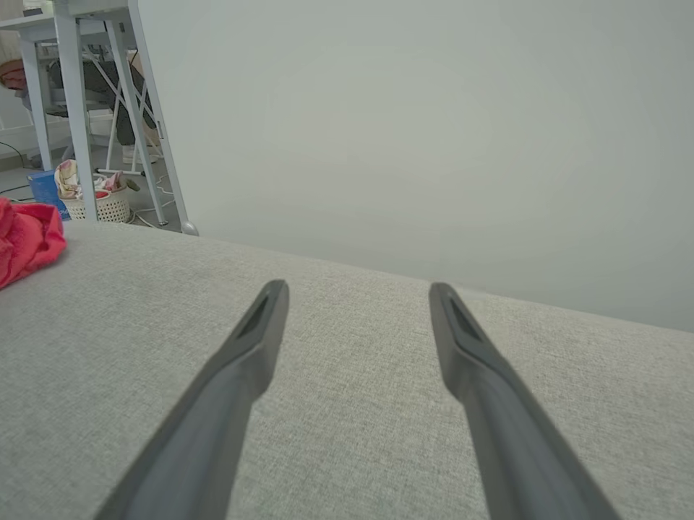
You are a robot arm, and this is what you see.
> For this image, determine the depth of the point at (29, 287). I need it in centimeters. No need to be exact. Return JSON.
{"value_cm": 32}
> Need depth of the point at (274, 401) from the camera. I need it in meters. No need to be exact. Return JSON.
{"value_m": 0.20}
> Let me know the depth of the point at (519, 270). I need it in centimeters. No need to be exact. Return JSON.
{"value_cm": 49}
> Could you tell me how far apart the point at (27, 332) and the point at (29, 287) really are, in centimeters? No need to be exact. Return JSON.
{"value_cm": 9}
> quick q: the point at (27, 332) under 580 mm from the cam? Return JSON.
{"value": true}
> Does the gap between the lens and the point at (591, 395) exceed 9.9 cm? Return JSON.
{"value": true}
